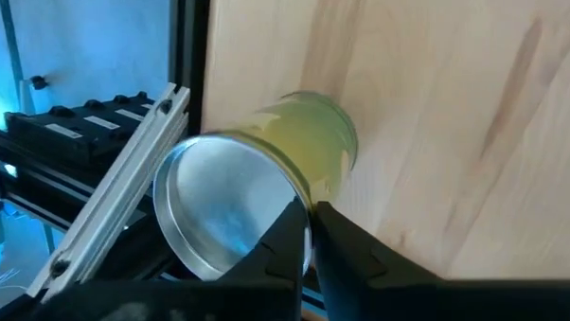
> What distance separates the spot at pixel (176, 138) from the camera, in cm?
Its depth is about 22.2 cm.
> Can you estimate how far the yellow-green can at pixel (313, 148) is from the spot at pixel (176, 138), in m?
Best guess: 0.132 m.
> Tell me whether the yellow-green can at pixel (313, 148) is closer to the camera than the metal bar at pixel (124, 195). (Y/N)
Y.
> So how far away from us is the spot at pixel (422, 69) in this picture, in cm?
Looks like 15.8 cm.
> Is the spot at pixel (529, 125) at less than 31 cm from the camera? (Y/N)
Y.
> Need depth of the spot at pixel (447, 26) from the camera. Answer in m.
The spot at pixel (447, 26) sits about 0.148 m away.
